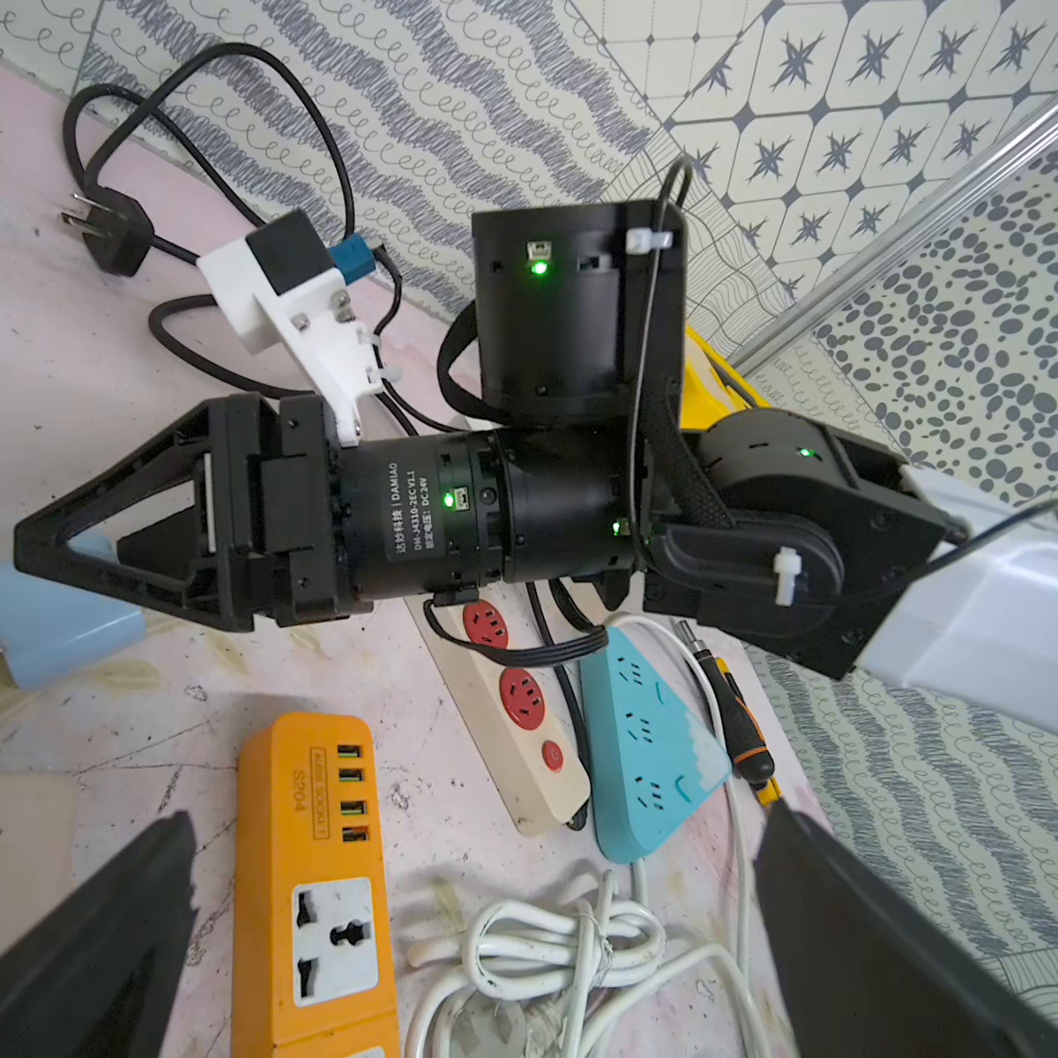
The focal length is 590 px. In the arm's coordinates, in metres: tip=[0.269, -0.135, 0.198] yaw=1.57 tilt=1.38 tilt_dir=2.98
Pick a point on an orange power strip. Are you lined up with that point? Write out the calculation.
Orange power strip: at (316, 870)
Spot straight below the gripper: (115, 1046)
Error right in the picture ≈ 0.042 m
Error up in the picture ≈ 0.049 m
Picture right, in the arm's axes = (cos(yaw), sin(yaw)) = (cos(1.57), sin(1.57)) = (0.001, 1.000)
Picture up, in the arm's axes = (-sin(yaw), cos(yaw)) = (-1.000, 0.001)
Move = error right · picture right + error up · picture up = 0.042 · (0.001, 1.000) + 0.049 · (-1.000, 0.001) = (-0.049, 0.042) m
New position = tip + move = (0.269, -0.135) + (-0.049, 0.042) = (0.220, -0.093) m
Length of the move = √((-0.049)² + 0.042²) = 0.065 m
Lined up (within 0.02 m)? 0.065 ≥ 0.02, so no
